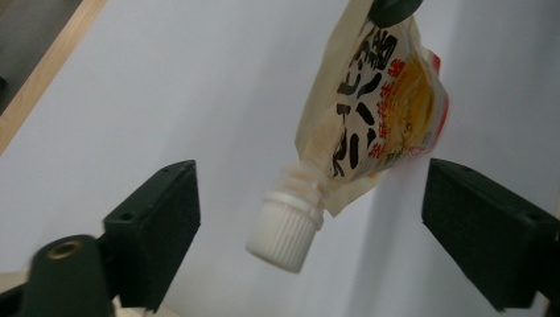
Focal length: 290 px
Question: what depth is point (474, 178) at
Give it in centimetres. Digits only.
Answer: 8.2

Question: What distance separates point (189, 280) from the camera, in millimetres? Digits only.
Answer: 216

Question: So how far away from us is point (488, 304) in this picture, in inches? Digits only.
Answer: 6.5

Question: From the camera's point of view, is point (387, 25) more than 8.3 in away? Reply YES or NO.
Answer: NO

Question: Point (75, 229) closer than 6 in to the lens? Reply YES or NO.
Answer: NO

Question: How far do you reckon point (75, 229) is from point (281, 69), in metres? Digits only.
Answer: 0.238

